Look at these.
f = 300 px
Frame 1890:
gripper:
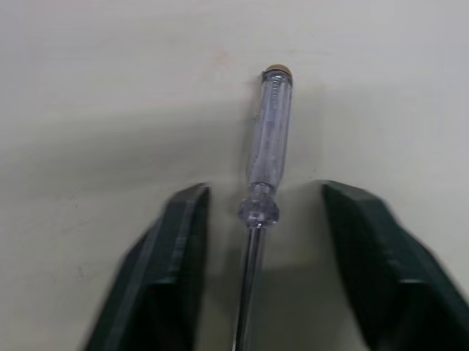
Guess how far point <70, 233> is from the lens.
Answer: It's about 101 millimeters away.
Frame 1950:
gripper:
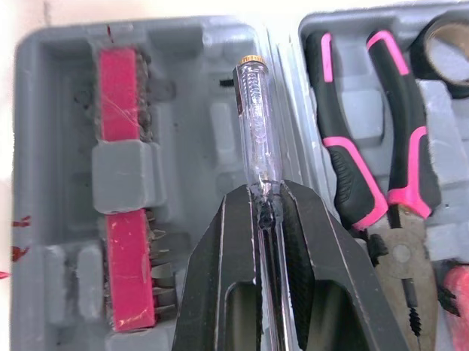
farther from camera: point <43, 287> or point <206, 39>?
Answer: Point <206, 39> is further away.
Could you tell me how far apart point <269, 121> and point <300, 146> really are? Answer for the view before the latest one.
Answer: Best guess: 15 millimeters.
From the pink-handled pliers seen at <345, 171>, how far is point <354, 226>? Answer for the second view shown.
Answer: It comes to 24 millimeters.
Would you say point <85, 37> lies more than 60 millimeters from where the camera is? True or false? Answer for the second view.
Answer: true
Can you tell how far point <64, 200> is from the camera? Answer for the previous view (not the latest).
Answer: Depth: 105 millimeters.
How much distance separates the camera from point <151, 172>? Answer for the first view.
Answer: Estimated at 108 millimeters.
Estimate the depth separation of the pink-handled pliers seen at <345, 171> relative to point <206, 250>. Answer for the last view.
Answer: About 63 millimeters.
